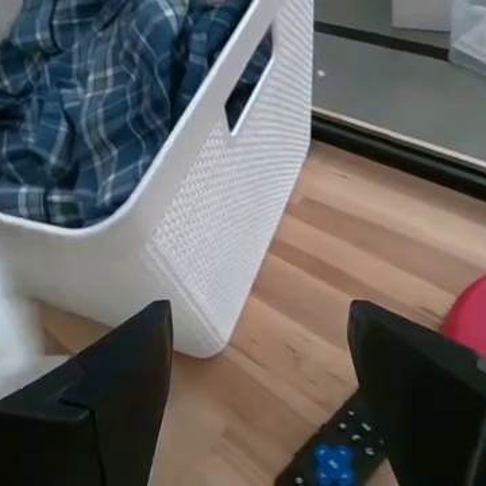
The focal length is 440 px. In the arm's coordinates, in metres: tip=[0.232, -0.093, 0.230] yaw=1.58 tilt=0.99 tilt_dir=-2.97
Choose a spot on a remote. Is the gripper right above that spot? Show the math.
Remote: at (334, 458)
Where the gripper would land: (325, 460)
Gap right in the image ≈ 0.006 m
Gap up in the image ≈ 0.001 m
Image right, in the arm's axes = (cos(yaw), sin(yaw)) = (cos(1.58), sin(1.58)) = (-0.009, 1.000)
Image up, in the arm's axes = (-sin(yaw), cos(yaw)) = (-1.000, -0.009)
Move = gap right * image right + gap up * image up = 0.006 * (-0.009, 1.000) + 0.001 * (-1.000, -0.009) = (-0.001, 0.006) m
Goal = tip + move = (0.232, -0.093) + (-0.001, 0.006) = (0.231, -0.087) m
Length of the move = sqrt((-0.001)^2 + 0.006^2) = 0.006 m
Lined up (within 0.02 m)? 0.006 < 0.02, so yes
